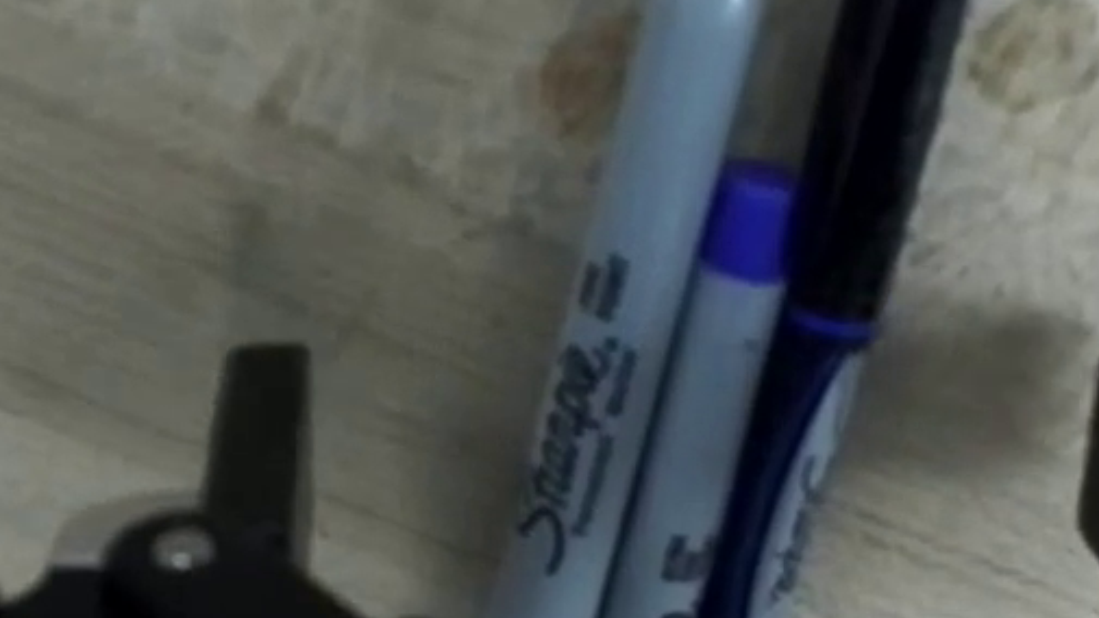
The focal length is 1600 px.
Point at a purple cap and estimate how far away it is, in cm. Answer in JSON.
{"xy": [743, 244], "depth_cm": 15.7}
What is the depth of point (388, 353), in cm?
17.6
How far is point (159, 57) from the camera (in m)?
0.16
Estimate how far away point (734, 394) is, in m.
0.16
